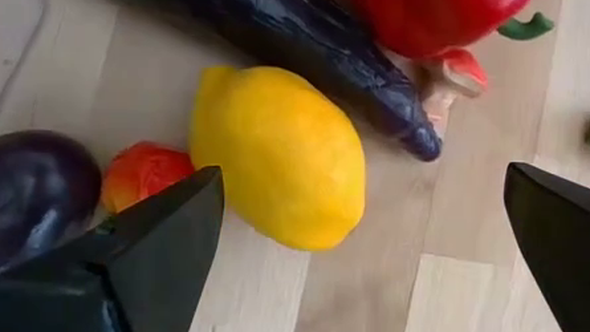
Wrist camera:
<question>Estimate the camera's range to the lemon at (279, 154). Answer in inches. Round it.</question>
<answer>Roughly 5 inches.</answer>
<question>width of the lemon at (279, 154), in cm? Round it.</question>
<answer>Roughly 5 centimetres.</answer>
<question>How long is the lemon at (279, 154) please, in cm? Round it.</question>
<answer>Roughly 7 centimetres.</answer>
